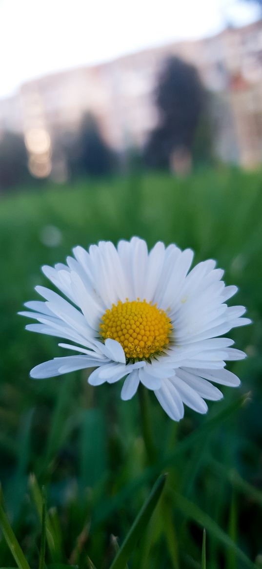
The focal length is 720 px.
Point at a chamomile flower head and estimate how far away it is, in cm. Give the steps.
Position in the image: (141, 323)
Opposite edges: (37, 288), (243, 355)
Apparent span = √((243 - 37)² + (355 - 288)²) = 217 px
True span ≈ 2.4 cm
Distance from the camera = focal length × true span / apparent span = 720 × 2.4 / 217 = 8.0 cm
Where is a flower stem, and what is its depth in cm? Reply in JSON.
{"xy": [147, 426], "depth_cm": 7.8}
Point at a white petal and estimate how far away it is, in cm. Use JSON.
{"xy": [58, 365], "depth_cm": 7.1}
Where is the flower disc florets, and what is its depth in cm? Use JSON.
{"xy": [137, 327], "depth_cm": 8.0}
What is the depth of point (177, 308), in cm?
8.4
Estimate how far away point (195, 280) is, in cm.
8.0
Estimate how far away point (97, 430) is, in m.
0.11
